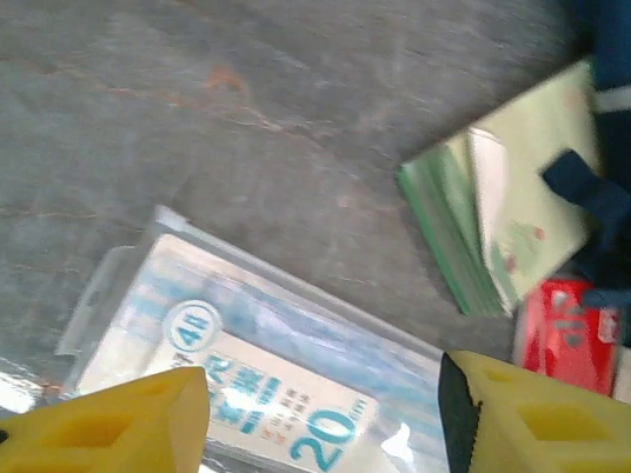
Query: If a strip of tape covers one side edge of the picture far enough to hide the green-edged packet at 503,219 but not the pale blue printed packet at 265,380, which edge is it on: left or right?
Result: Right
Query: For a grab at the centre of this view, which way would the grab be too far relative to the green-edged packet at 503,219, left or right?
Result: Left
